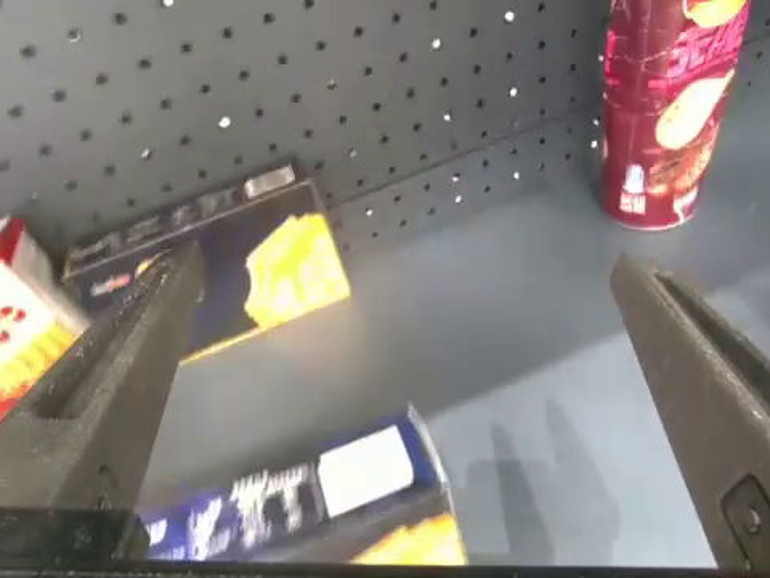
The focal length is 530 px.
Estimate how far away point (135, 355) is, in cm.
8.1
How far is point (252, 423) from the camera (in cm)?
32.3
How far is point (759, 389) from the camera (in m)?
0.075
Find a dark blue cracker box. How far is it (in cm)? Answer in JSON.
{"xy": [353, 506], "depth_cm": 16.8}
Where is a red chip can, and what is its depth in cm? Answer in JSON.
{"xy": [674, 37], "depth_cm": 27.5}
